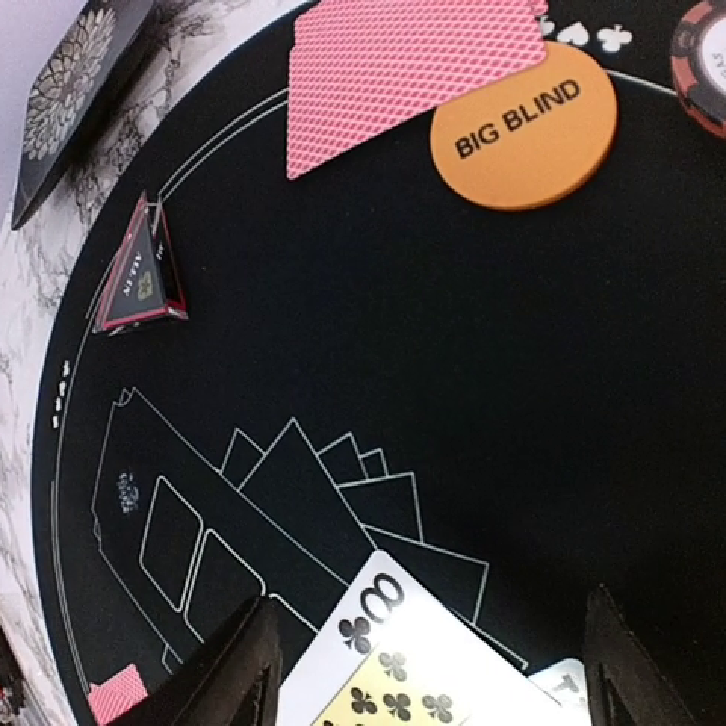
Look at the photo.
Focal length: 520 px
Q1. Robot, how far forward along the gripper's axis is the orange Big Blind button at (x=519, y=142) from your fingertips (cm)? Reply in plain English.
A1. The along-axis distance from the fingertips to the orange Big Blind button at (x=519, y=142) works out to 6.7 cm.

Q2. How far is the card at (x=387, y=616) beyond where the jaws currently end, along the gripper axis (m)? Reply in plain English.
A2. Counting only the direction the gripper points, the card at (x=387, y=616) is ahead of the jaw tips by 0.021 m.

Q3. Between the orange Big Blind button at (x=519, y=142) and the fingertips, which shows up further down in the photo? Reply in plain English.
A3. The fingertips are further down in the photo.

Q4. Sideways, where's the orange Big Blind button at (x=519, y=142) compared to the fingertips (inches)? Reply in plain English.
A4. I need to move sideways to line up with the orange Big Blind button at (x=519, y=142), and the move is 0.8 in right.

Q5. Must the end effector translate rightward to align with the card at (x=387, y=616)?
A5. No.

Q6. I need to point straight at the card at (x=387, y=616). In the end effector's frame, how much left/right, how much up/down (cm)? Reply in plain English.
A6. The sideways and vertical offset from the gripper's axis to the card at (x=387, y=616) is 1.1 cm left and 2.7 cm down.

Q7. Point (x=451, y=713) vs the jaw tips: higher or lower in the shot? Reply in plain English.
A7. In the shot, point (x=451, y=713) appears lower than the jaw tips.

